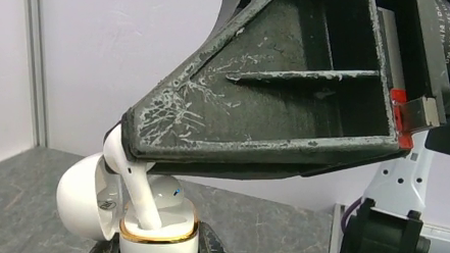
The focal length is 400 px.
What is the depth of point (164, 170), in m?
0.118
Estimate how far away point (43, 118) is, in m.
1.014
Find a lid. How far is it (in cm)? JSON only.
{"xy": [90, 192], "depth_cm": 10.7}
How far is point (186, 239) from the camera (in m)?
0.107
